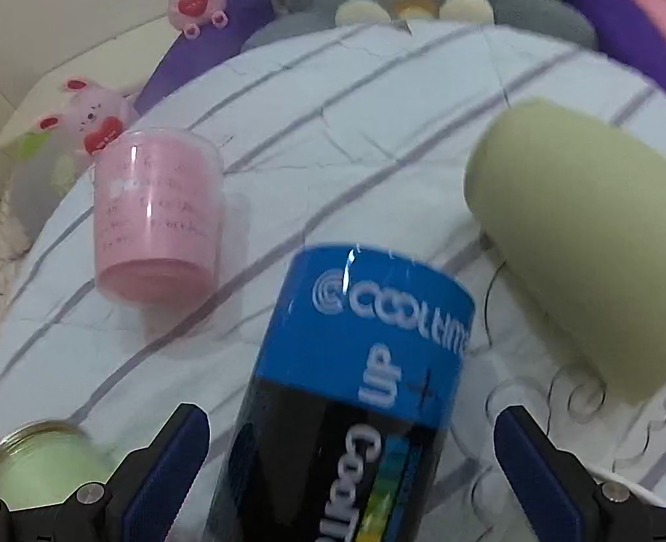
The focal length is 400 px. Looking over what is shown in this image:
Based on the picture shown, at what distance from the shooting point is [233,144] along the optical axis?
0.751 ft

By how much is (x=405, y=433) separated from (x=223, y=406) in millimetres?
94

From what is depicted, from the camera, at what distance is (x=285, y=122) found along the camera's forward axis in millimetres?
227

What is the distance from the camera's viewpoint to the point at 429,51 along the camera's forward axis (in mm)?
234

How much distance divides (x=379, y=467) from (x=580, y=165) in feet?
0.341

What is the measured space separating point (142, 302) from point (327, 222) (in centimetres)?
9.3

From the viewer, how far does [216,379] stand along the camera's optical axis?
0.164 m

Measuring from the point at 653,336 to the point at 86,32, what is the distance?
1569 millimetres

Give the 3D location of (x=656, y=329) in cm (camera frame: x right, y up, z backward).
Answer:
(8.7, -1.4, -8.2)

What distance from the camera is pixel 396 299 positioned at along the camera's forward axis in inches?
4.00

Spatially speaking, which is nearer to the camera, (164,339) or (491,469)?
(491,469)

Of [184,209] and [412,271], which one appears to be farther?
[184,209]

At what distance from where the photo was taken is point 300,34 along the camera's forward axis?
1.940 ft

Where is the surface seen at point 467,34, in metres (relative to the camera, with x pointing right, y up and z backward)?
(0.092, 0.170, -0.238)

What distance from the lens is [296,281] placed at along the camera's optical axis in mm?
115

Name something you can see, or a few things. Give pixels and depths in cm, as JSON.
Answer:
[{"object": "blue-and-black can", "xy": [351, 445], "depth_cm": 8.8}, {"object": "pale green cup", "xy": [612, 242], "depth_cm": 9.4}]

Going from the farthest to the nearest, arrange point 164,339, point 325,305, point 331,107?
point 331,107 → point 164,339 → point 325,305

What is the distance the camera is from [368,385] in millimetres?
94
